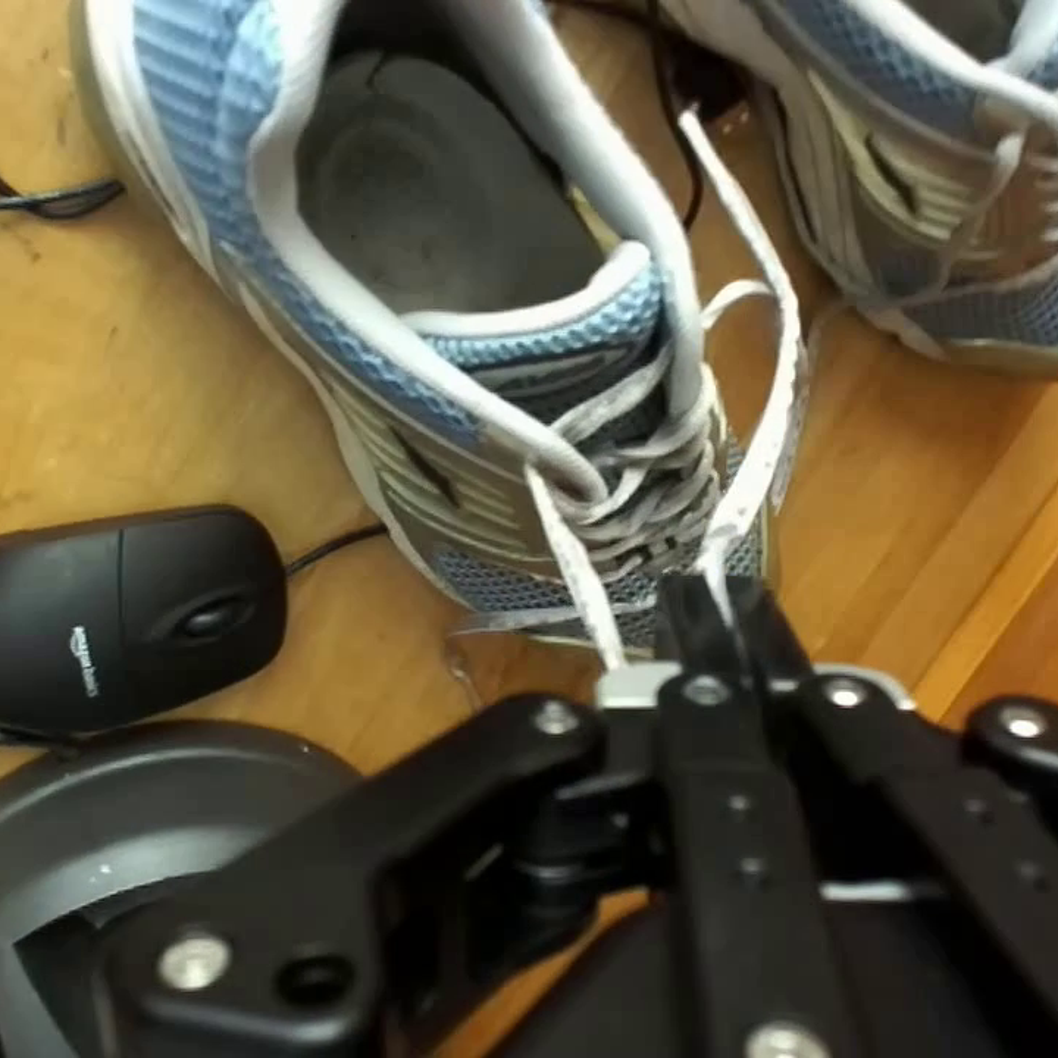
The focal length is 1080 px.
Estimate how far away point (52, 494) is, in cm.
29.6
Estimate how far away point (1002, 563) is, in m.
0.462
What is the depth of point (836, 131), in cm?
29.0
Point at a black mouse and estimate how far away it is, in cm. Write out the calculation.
Pixel: (85, 617)
Edges: (67, 525), (100, 731)
Apparent size = √((100 − 67)² + (731 − 525)²) = 209 px
Real size ≈ 5.9 cm
Depth = focal length × real size ÷ apparent size = 1080 × 5.9 ÷ 209 = 30.5 cm
